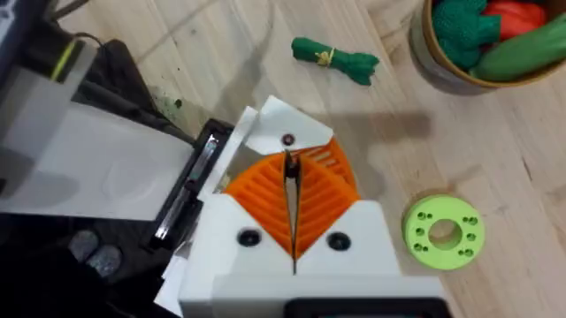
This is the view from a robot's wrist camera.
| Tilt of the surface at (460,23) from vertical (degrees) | 83° |
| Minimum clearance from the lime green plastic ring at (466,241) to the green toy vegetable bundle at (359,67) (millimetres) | 148 millimeters |
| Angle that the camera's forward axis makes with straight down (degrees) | 10° |
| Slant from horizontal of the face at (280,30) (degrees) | 0° |
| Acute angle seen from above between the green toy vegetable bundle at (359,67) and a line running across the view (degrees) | 19° |
